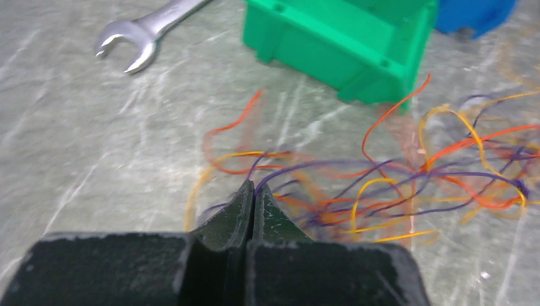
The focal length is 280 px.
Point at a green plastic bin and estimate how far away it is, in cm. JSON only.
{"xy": [353, 41], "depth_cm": 20.3}
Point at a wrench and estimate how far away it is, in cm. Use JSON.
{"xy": [141, 31], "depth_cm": 24.8}
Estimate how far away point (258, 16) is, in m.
0.217
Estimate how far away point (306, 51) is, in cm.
23.5
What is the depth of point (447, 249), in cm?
27.9
